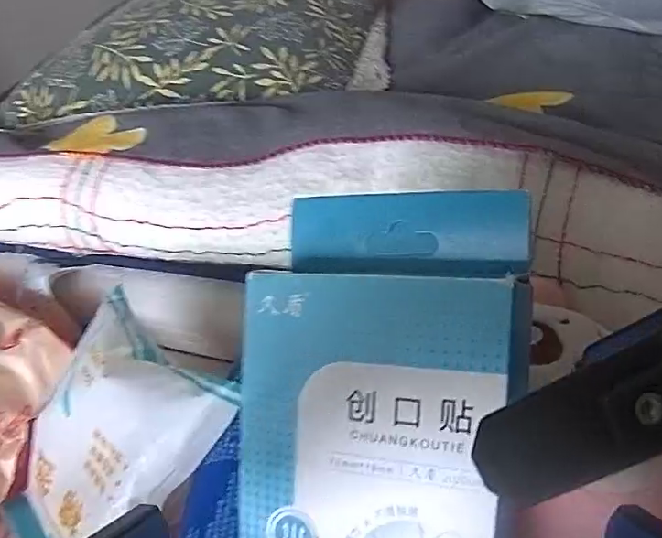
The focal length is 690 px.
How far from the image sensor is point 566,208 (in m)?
0.251

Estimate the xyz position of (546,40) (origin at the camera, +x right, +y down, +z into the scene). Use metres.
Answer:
(0.130, -0.145, 0.399)

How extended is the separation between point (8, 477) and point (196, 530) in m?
0.139

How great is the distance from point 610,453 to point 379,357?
6.5cm

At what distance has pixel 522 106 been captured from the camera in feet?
1.174

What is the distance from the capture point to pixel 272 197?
31.0 centimetres

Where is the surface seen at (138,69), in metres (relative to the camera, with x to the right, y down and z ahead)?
(-0.118, -0.124, 0.402)

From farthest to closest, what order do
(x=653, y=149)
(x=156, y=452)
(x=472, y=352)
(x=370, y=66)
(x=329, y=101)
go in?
1. (x=370, y=66)
2. (x=329, y=101)
3. (x=653, y=149)
4. (x=156, y=452)
5. (x=472, y=352)

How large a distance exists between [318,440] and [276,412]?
0.014m

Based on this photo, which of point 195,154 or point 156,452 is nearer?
point 156,452

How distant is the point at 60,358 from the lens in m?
0.311

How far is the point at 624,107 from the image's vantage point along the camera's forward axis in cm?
33.3

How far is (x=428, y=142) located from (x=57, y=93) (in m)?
0.263

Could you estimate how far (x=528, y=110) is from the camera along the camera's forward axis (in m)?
0.354

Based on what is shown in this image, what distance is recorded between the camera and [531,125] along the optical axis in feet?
1.026

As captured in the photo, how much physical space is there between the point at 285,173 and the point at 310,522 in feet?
0.582

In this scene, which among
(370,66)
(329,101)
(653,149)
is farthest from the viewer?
(370,66)

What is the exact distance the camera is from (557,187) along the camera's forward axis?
0.254m

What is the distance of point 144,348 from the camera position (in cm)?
25.6

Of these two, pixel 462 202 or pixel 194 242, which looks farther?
pixel 194 242

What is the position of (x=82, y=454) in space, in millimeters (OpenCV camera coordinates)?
(-94, 67, 240)

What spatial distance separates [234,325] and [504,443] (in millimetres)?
224
